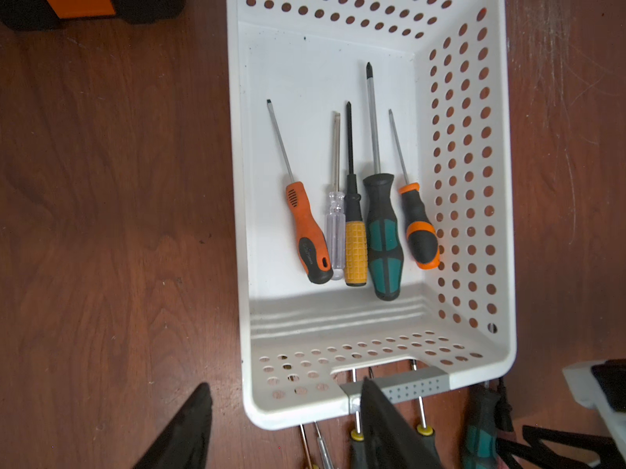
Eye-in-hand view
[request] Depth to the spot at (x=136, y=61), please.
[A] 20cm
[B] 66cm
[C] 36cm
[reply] A
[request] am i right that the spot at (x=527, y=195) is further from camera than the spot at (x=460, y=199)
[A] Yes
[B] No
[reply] A
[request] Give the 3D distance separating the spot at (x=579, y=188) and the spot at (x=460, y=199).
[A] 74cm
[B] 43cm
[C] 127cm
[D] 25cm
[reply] D
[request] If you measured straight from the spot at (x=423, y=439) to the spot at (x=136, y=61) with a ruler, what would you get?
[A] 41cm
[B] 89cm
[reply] A
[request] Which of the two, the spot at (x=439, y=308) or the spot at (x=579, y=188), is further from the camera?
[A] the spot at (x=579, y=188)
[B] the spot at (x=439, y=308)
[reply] A
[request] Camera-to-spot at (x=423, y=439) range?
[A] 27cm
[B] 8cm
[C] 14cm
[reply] A
